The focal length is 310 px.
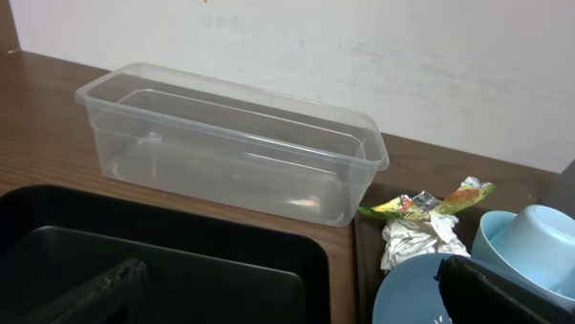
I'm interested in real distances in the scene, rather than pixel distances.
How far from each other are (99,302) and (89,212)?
9.76 inches

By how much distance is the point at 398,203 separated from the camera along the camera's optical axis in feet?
1.207

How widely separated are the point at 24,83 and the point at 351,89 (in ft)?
1.809

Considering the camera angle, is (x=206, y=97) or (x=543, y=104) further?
(x=543, y=104)

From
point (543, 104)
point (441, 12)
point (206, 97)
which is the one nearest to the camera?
point (206, 97)

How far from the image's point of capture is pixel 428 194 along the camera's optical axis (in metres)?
0.374

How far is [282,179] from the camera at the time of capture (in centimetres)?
33.1

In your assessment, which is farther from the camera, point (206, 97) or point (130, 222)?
point (206, 97)

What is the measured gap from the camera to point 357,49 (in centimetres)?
55.0

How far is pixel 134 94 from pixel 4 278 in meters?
0.239

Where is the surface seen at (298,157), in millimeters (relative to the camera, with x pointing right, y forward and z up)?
(11, 310, 5)

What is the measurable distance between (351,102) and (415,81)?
0.405 feet

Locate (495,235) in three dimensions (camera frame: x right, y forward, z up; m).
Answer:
(0.234, 0.341, -0.083)

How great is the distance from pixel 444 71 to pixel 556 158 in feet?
1.031

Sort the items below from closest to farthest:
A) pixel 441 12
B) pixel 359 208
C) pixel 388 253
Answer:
pixel 388 253, pixel 359 208, pixel 441 12

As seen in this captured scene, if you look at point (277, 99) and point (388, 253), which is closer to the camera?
point (388, 253)

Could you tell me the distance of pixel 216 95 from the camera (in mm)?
421

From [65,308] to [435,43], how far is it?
0.607m

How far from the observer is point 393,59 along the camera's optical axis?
554 mm

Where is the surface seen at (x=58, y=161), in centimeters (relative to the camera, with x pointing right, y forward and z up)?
(-26.8, 36.5, 0.1)

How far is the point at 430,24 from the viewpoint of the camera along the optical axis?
519mm

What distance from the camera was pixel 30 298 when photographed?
0.753ft

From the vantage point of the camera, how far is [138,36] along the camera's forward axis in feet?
1.895
